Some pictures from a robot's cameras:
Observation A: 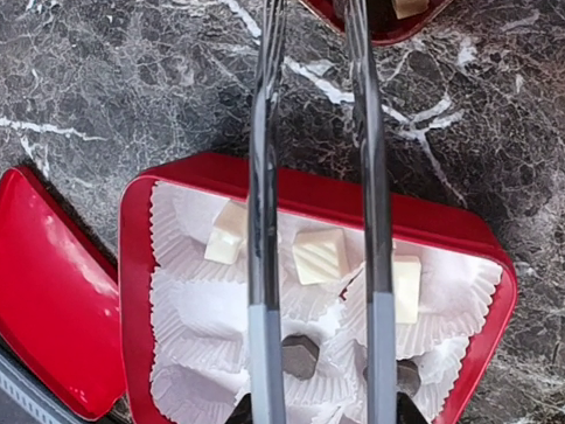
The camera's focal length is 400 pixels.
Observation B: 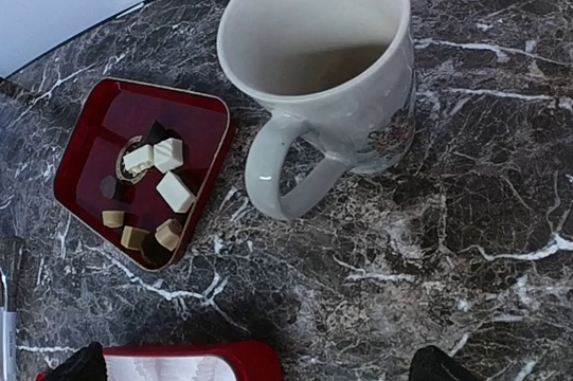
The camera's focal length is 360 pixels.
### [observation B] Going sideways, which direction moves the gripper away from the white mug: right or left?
Left

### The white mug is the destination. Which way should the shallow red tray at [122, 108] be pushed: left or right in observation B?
Right

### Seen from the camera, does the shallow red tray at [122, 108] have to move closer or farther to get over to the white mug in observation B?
Closer

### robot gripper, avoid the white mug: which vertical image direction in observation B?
Down

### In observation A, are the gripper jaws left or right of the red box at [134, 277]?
Right

